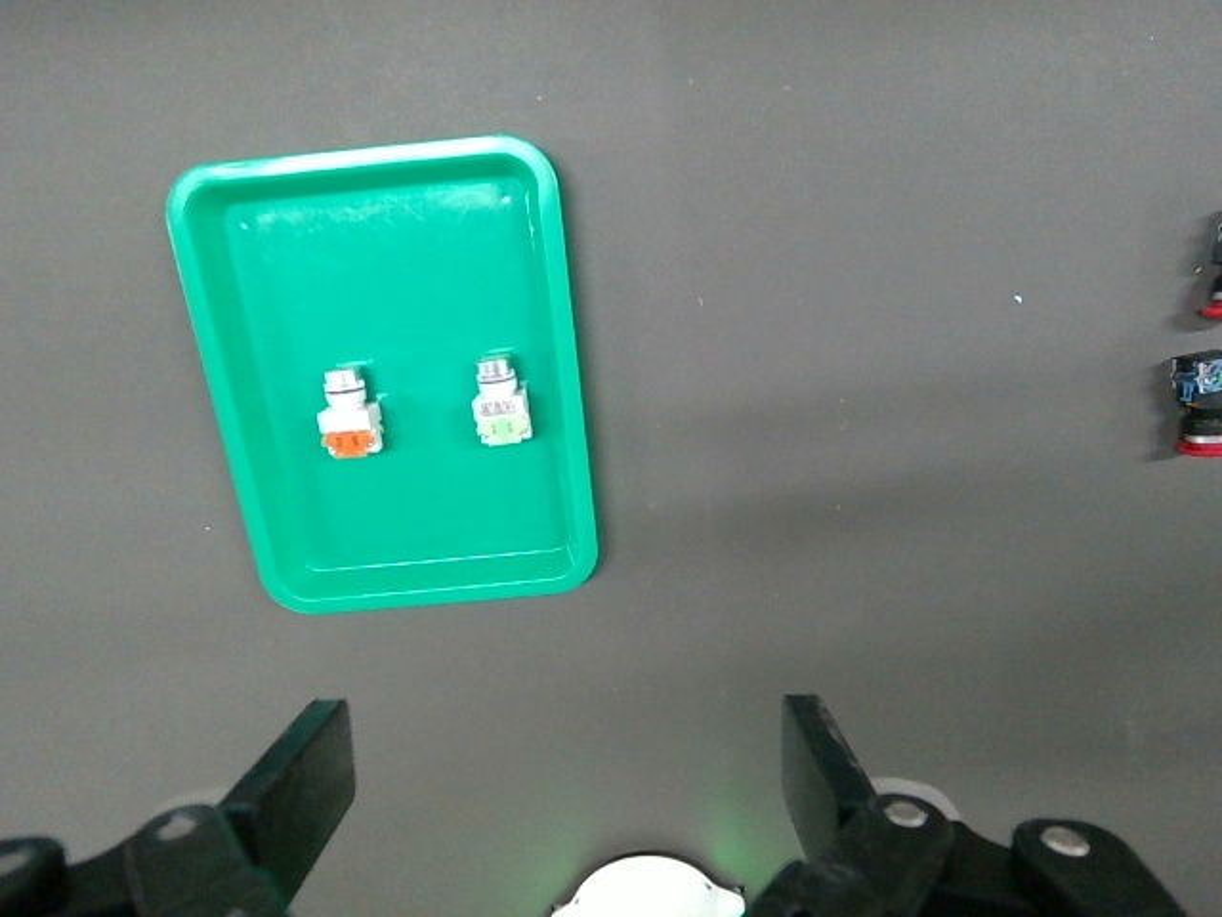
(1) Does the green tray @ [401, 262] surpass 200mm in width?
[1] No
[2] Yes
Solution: 2
